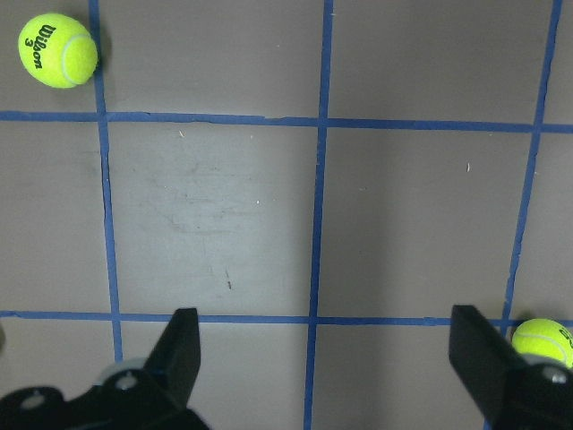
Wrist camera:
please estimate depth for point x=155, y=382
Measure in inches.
4.1 inches
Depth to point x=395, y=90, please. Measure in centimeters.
45.1 centimeters
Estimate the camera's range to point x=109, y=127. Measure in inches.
17.8 inches
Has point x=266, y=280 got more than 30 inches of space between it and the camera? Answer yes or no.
No
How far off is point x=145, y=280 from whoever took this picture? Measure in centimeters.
49.7 centimeters
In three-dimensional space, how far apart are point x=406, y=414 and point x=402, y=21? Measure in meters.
0.480 meters
